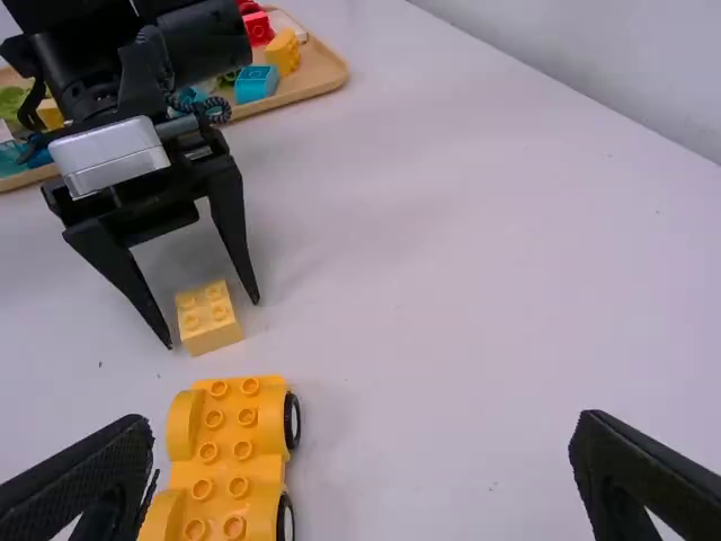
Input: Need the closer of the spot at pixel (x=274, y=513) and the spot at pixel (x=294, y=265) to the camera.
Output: the spot at pixel (x=274, y=513)
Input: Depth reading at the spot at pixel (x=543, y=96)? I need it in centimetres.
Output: 43.6 centimeters
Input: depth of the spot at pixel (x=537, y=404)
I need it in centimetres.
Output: 23.0 centimeters
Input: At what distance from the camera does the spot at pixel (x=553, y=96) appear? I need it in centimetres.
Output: 43.5 centimeters
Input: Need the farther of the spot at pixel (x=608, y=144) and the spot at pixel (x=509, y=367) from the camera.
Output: the spot at pixel (x=608, y=144)
